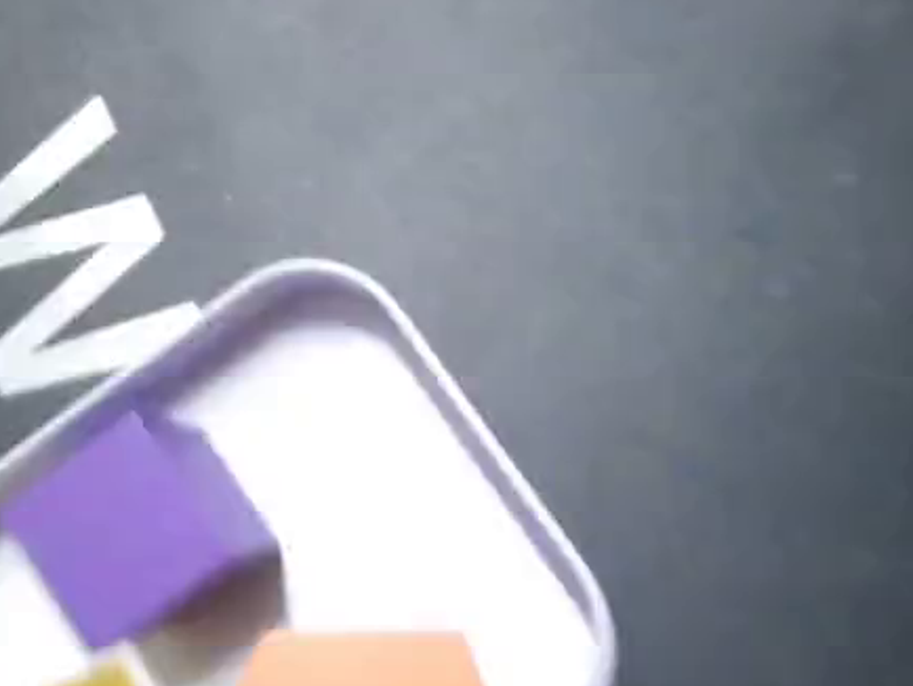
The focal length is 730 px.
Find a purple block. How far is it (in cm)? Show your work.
Pixel: (141, 518)
Opposite edges: (50, 586), (223, 466)
Span in the image = sqrt((223 - 50)^2 + (586 - 466)^2) = 211 px
True span ≈ 3.5 cm
Distance from the camera = focal length * true span / span in the image = 730 * 3.5 / 211 = 12.1 cm
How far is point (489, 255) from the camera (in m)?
0.140
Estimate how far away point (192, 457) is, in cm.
12.9
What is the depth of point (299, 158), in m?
0.143
